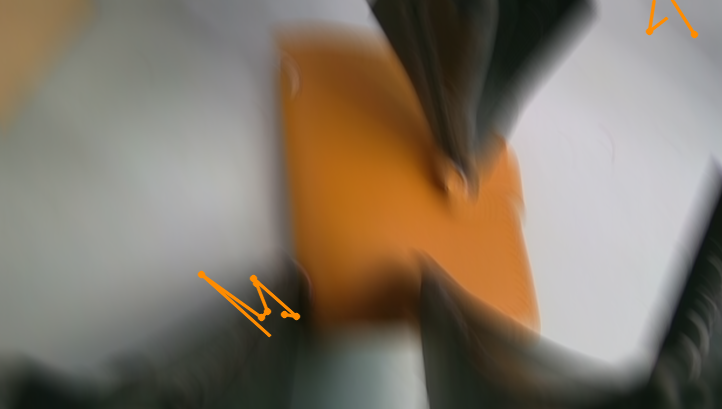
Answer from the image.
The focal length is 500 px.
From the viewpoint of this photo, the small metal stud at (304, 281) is 0.148 m away.
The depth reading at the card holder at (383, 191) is 0.162 m.
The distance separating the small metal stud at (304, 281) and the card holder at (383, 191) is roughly 0.039 m.
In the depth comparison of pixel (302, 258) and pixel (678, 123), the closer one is pixel (302, 258).
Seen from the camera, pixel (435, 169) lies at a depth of 0.171 m.
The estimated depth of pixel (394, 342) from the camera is 0.157 m.
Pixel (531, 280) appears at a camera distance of 0.172 m.
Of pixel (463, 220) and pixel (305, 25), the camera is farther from pixel (305, 25).
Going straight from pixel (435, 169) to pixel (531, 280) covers 0.050 m.
